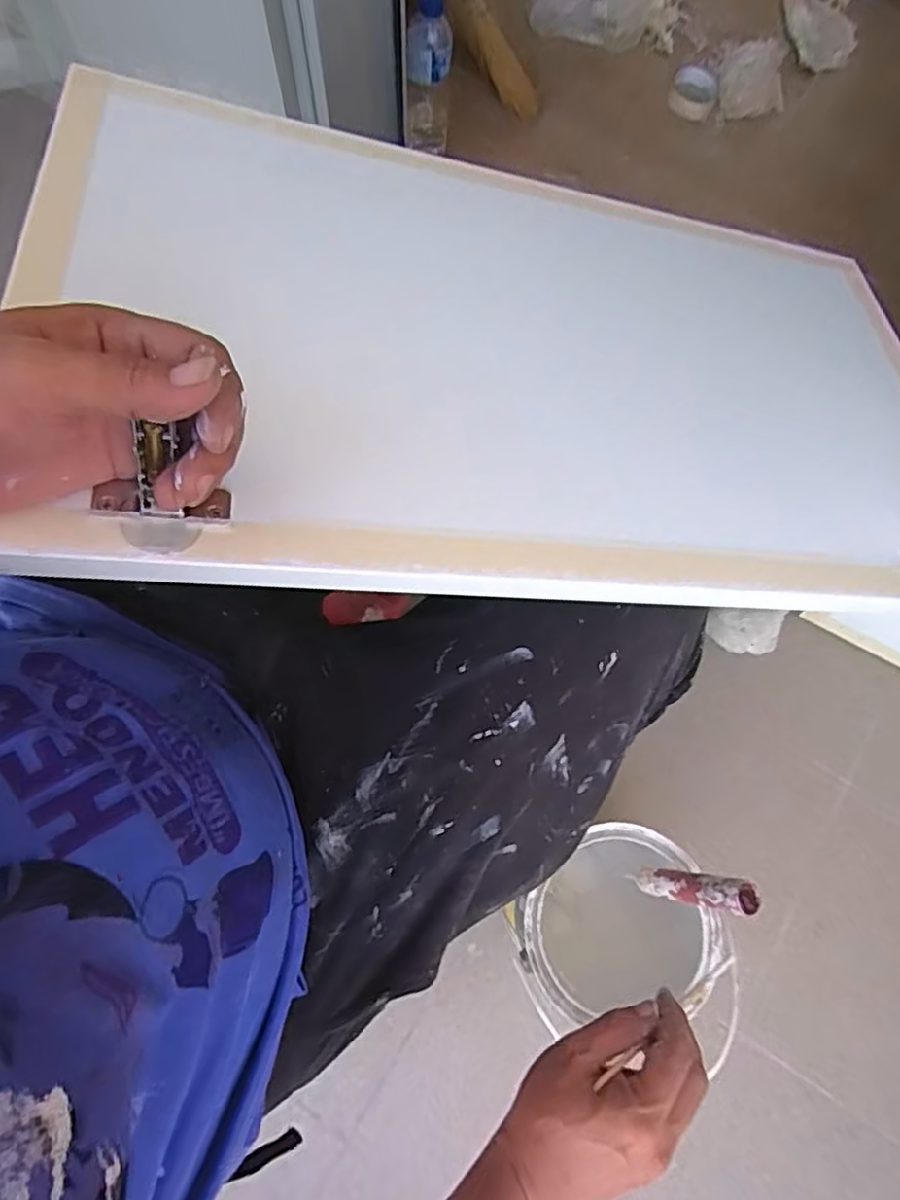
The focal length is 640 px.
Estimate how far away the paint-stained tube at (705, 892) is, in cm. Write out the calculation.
Endpoints: (638, 875), (760, 904)
Real size ~ 10.3 cm
Size in the image = sqrt((760 - 638)**2 + (904 - 875)**2) = 125 px
Depth = focal length * real size / size in the image = 640 * 10.3 / 125 = 52.7 cm
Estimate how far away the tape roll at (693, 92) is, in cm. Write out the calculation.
Endpoints: (693, 63), (693, 122)
Real size ~ 9.2 cm
Size in the image = 122 - 63 = 59 px
Depth = focal length * real size / size in the image = 640 * 9.2 / 59 = 99.8 cm
